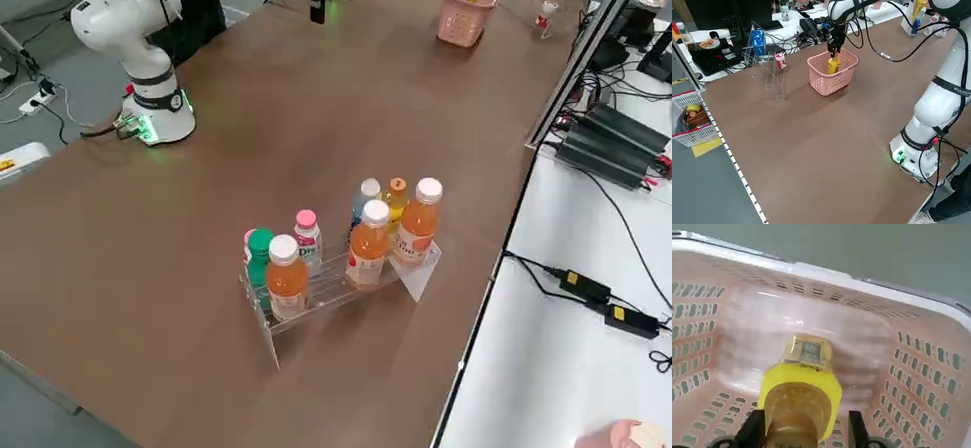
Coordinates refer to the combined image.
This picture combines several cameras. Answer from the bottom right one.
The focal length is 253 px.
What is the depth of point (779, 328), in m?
0.34
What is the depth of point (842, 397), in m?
0.36
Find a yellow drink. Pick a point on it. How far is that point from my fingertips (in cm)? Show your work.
Where the fingertips would meet: at (807, 421), depth ≈ 15.6 cm
Yellow drink: at (801, 388), depth ≈ 17.0 cm
Ahead = object depth − fingertip depth = 17.0 − 15.6 = 1.4 cm
Right of the fingertips ≈ -0.5 cm
Down from the fingertips ≈ -1.8 cm
Distance = √(ahead² + right² + down²) = √(1.4² + (-0.5)² + (-1.8)²) = 2.3 cm
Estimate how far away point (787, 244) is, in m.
0.33
